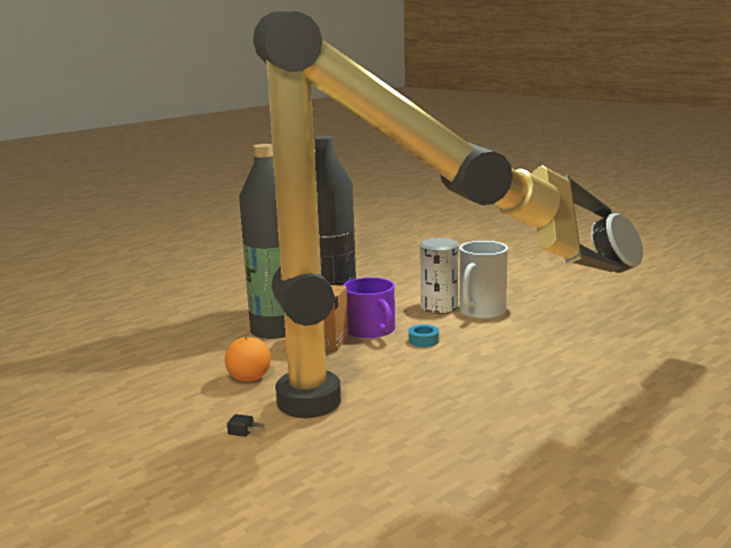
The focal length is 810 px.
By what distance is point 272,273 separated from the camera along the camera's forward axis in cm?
130.1

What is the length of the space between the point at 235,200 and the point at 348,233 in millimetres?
998

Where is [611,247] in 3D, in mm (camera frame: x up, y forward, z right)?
(38, 1164, 352)

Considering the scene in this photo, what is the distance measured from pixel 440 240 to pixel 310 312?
1.454 ft

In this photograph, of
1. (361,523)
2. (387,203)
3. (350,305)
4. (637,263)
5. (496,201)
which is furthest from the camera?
(387,203)

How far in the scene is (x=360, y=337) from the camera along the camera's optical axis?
1330mm

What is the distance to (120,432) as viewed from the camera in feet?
3.48

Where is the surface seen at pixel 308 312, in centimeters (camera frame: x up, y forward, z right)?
(-4.9, 103.6, -7.2)

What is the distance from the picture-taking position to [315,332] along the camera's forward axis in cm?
106.2

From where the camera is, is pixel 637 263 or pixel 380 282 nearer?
pixel 637 263

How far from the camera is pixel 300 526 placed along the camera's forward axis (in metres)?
0.86

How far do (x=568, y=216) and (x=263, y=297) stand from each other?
0.50 metres

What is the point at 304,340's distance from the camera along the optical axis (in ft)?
3.47

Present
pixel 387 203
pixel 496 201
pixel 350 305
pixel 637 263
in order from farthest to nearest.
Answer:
pixel 387 203 > pixel 350 305 > pixel 637 263 > pixel 496 201

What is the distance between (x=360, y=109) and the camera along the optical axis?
0.97m

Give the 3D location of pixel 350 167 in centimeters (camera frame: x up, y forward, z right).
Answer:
(35.3, 269.2, -5.1)

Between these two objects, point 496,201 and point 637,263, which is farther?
point 637,263

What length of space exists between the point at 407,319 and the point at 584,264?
1.197 ft

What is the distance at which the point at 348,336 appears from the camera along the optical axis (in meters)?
1.34

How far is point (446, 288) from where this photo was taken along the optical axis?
139.8cm

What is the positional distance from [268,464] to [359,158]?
77.74 inches

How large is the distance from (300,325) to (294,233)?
0.12 m

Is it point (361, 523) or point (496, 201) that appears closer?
point (361, 523)
